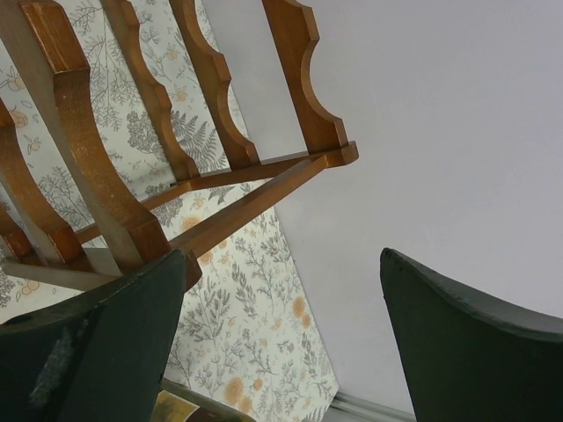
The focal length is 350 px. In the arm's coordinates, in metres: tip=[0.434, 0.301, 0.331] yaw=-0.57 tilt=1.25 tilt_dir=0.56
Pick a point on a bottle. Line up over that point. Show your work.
Bottle: pixel (179, 403)
Where the gripper would land: (36, 268)
Error right in the image ≈ 0.092 m
Error up in the image ≈ -0.129 m
Image right, in the arm's axes = (cos(yaw), sin(yaw)) = (cos(-0.57), sin(-0.57)) = (0.842, -0.540)
Image up, in the arm's axes = (-sin(yaw), cos(yaw)) = (0.540, 0.842)
Move = error right * image right + error up * image up = 0.092 * (0.842, -0.540) + (-0.129) * (0.540, 0.842) = (0.008, -0.158) m
Target = tip + move = (0.434, 0.301) + (0.008, -0.158) = (0.442, 0.143) m
Length of the move = sqrt(0.008^2 + (-0.158)^2) = 0.158 m
Lined up before the move (within 0.02 m)? 0.158 >= 0.02, so no
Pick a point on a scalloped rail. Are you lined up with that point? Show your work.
Scalloped rail: pixel (120, 12)
Where the gripper would land: (36, 268)
Error right in the image ≈ 0.040 m
Error up in the image ≈ 0.293 m
Image right, in the arm's axes = (cos(yaw), sin(yaw)) = (cos(-0.57), sin(-0.57)) = (0.842, -0.540)
Image up, in the arm's axes = (-sin(yaw), cos(yaw)) = (0.540, 0.842)
Move = error right * image right + error up * image up = 0.040 * (0.842, -0.540) + 0.293 * (0.540, 0.842) = (0.192, 0.225) m
Target = tip + move = (0.434, 0.301) + (0.192, 0.225) = (0.626, 0.526) m
Length of the move = sqrt(0.192^2 + 0.225^2) = 0.296 m
Lined up (within 0.02 m)? 0.296 >= 0.02, so no
